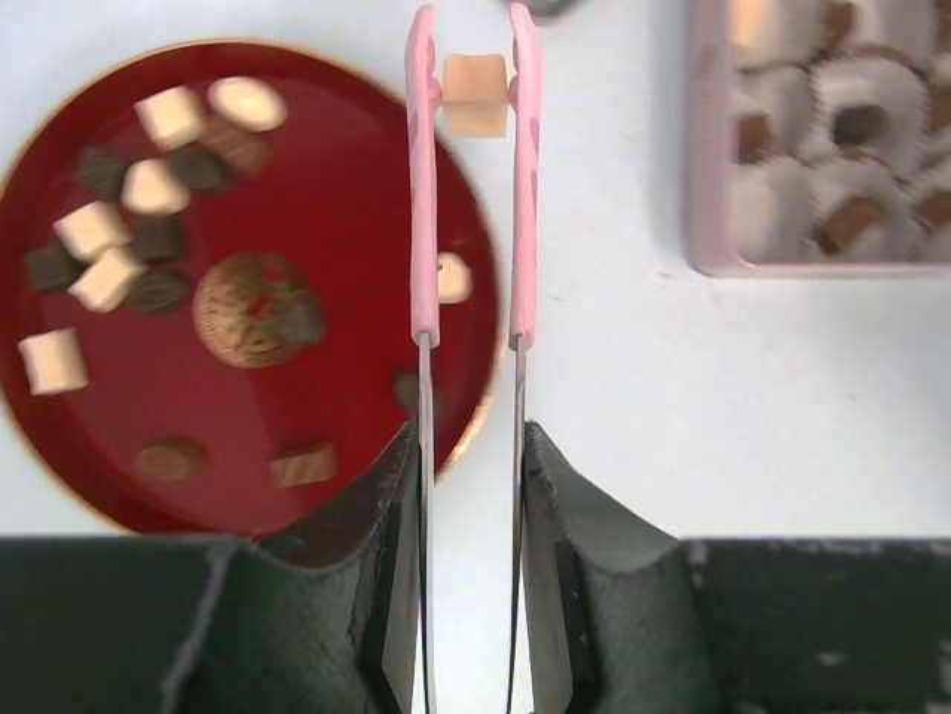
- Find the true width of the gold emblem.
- 5.2cm
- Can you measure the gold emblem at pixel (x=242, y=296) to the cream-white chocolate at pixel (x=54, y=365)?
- 11.5cm
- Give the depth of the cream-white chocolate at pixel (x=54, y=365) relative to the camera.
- 33.7cm
